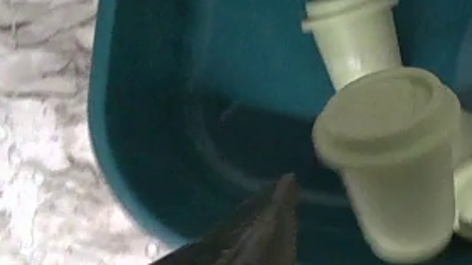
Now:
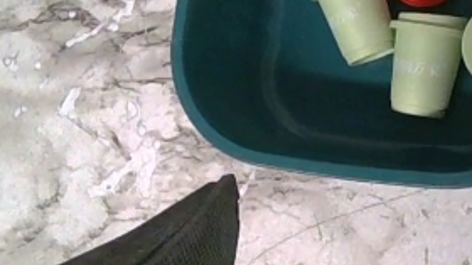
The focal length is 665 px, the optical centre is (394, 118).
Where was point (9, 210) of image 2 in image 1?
out of view
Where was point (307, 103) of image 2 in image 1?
[244, 141]
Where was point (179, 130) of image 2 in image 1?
[70, 162]
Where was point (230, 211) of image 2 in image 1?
on the gripper
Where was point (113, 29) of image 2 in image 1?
out of view
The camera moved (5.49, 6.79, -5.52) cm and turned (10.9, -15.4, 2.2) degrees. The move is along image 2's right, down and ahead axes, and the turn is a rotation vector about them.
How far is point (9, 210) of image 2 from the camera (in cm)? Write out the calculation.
Match in image 1: out of view, so can't triangulate
Depth by eye ≈ 35.8 cm
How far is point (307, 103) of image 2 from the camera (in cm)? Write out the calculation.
Match in image 1: (244, 141)
Lens distortion: small
With the camera's turn undone = (244, 141) rotated by (-10.9, 15.4, -2.2) degrees = (428, 271)
Shift in y = 271 - 103 = 168 px
Pixels from centre = 271 - 118 = 153 px
Depth = (focal length · move down - pixels from centre · move ahead) / shift = (665 · 6.79 - 153 · (-5.52)) / 168 = (4515.35 - (-844.56)) / 168 = 5359.91 / 168 = 31.9 cm
